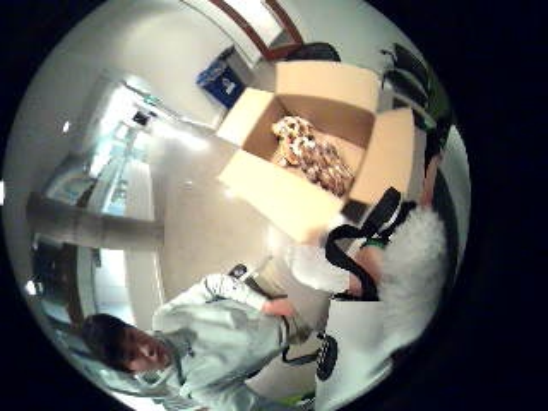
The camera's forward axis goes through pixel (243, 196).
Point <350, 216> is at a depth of 0.284 m.
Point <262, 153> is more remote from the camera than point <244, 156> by 0.085 m.
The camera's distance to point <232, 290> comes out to 0.480 m.
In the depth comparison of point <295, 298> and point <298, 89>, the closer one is point <298, 89>.
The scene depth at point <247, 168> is 0.313 m.
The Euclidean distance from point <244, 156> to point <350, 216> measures 0.319 m.
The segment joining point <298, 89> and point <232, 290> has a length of 0.724 m.
